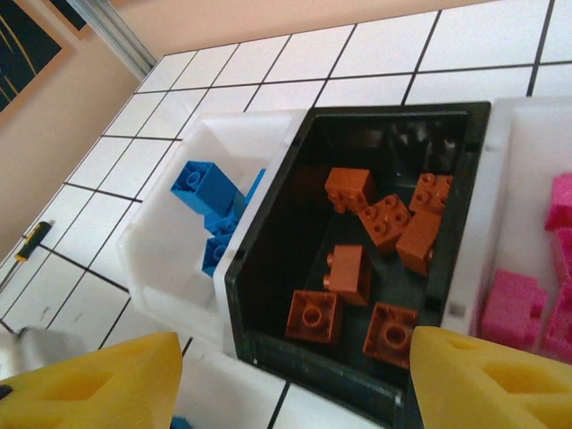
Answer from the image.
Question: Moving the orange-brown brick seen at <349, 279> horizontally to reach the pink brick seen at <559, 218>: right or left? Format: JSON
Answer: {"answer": "right"}

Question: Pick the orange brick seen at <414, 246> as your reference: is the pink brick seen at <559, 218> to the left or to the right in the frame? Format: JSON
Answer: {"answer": "right"}

